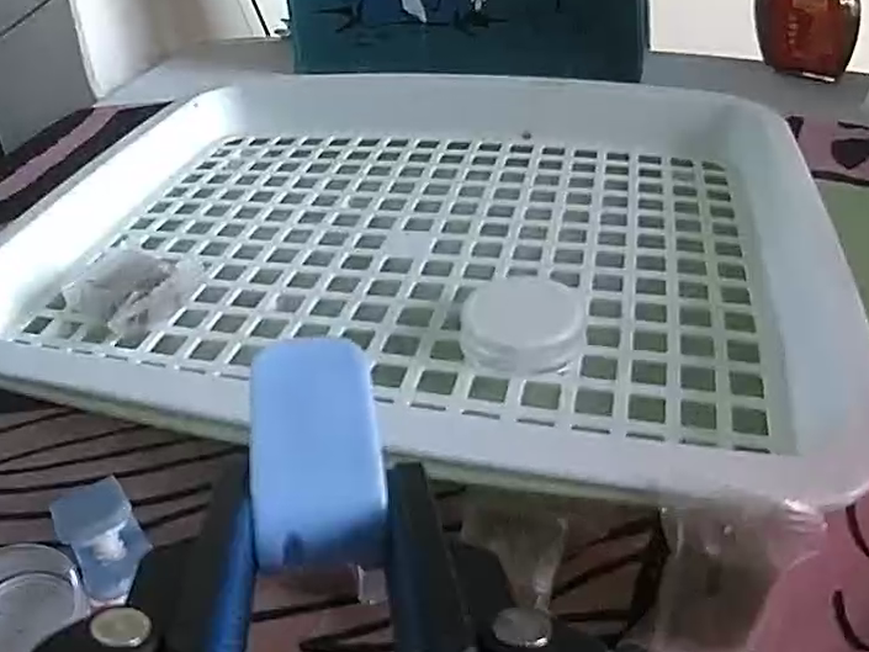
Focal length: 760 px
Sweeping a sheet leftward across the whole view, which ends up covered last: the lid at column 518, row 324 or the light blue block at column 313, row 424?
the light blue block

In pixel coordinates, is x of the light blue block at column 313, row 424 minus x of the lid negative or positive?
negative

Someone ordered these by distance from the lens, farthest first: the light blue block at column 313, row 424, then the lid. Is that correct or wrong?
wrong

Which fits the blank to make this true, closer to or farther from: 'the lid is ___ the camera than the light blue block at column 313, row 424'?
farther from

